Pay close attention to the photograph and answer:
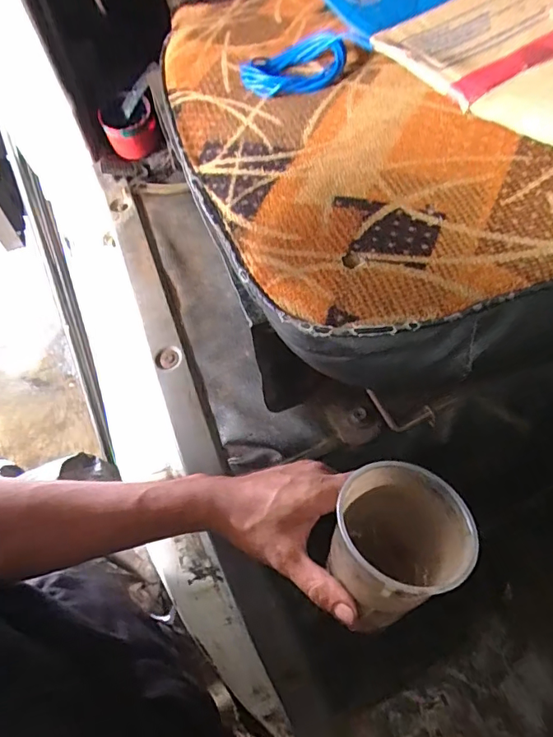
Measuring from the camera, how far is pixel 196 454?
475 millimetres

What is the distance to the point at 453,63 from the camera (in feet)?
1.217

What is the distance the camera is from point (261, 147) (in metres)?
0.370

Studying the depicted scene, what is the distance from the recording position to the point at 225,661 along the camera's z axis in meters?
0.540

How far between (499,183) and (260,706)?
1.908 feet

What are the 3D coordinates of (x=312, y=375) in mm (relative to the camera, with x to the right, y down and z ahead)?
(30, 6, 419)

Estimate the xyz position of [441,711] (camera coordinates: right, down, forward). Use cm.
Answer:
(17.8, 37.0, 53.5)

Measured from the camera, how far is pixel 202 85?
44.4 centimetres

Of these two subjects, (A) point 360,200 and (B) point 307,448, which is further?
(B) point 307,448

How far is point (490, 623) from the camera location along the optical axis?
21.93 inches

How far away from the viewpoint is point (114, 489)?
16.16 inches

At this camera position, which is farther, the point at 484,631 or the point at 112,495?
the point at 484,631

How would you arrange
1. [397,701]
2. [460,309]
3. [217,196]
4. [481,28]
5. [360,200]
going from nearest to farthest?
[460,309]
[360,200]
[217,196]
[481,28]
[397,701]

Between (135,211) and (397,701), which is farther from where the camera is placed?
(135,211)

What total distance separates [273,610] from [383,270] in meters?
0.344

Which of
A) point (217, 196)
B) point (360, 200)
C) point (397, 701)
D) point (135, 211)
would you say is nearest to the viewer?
point (360, 200)

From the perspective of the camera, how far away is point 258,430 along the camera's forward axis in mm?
463

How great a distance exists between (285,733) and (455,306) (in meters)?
0.541

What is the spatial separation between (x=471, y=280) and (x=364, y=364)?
78mm

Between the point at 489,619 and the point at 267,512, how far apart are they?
13.50 inches

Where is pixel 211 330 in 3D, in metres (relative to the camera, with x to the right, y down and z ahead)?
(-0.068, -0.040, 0.524)

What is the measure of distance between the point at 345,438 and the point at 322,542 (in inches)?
3.81

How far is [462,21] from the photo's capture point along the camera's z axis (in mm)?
407
